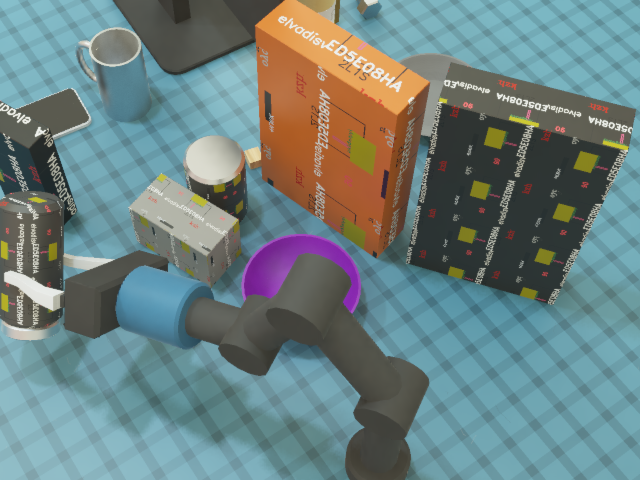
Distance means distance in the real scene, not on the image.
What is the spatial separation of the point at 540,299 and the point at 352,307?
0.238m

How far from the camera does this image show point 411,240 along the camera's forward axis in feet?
3.853

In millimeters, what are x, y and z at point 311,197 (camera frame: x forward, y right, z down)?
(1226, -11, -54)

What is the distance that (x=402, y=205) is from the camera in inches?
46.53

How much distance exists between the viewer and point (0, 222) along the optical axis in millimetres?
1026

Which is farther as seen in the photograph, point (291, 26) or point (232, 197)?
point (232, 197)

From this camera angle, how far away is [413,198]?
50.16 inches

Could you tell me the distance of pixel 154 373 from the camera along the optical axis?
1.136 meters

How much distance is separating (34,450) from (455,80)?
610 mm

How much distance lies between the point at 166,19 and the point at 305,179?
1.260 ft

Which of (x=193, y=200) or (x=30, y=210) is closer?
(x=30, y=210)

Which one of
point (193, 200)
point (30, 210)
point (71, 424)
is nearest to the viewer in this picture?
point (30, 210)

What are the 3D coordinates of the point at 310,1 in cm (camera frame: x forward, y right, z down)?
(126.9, -1.2, -31.1)

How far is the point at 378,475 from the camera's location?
1.043 meters

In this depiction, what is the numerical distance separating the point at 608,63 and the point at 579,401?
0.534m

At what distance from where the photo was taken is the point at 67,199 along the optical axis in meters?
1.215

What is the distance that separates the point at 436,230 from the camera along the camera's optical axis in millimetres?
1140

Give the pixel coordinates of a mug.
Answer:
(118,80)
